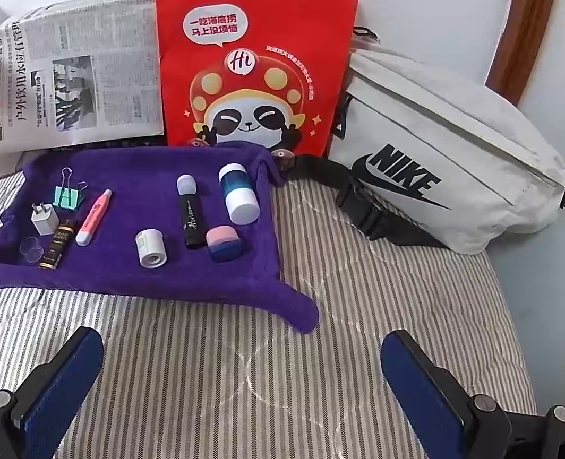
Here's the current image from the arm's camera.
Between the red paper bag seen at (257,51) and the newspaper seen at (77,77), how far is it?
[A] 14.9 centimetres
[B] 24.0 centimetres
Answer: B
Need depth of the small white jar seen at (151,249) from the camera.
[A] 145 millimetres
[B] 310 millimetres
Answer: B
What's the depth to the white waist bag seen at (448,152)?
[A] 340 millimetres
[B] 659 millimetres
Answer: A
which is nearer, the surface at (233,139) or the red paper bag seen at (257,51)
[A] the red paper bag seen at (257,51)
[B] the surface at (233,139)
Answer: A
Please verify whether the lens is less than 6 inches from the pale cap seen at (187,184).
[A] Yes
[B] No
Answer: B
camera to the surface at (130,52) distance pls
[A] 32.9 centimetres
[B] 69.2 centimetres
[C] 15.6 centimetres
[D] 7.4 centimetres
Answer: A
